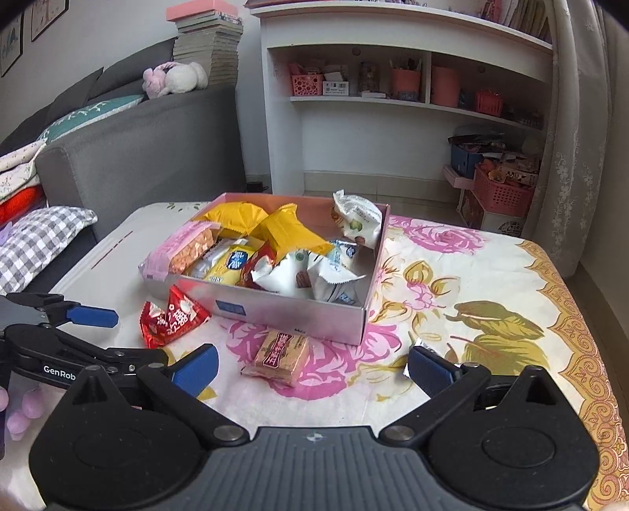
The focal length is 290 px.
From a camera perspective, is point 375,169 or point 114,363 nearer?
point 114,363

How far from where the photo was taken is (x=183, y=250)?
272 millimetres

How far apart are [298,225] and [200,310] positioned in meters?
0.14

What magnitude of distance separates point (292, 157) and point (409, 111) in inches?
20.51

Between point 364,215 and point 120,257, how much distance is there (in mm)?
369

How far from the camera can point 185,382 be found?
95 mm

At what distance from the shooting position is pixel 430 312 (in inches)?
11.17

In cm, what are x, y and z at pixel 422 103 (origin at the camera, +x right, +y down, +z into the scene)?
(36.6, -60.2, 82.8)

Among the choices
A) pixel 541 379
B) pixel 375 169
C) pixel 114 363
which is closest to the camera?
pixel 541 379

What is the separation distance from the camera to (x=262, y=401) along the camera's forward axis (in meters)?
0.21

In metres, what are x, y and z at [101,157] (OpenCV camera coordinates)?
(-0.472, -0.264, 0.472)

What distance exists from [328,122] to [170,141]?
0.68 m

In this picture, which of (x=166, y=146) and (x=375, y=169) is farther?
(x=375, y=169)

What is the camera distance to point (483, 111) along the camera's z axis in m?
0.80

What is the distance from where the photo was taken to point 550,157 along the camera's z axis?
1.833 feet

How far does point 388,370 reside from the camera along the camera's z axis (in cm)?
23.4

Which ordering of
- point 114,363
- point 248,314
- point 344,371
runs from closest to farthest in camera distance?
point 114,363 < point 344,371 < point 248,314

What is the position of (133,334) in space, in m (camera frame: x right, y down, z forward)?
(-0.201, 0.062, 0.271)

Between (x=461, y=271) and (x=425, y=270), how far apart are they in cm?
4.9

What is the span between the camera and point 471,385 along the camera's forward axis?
2.87 inches

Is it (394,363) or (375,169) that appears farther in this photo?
(375,169)

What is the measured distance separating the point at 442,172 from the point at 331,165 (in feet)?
1.65

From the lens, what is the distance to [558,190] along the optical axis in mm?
556
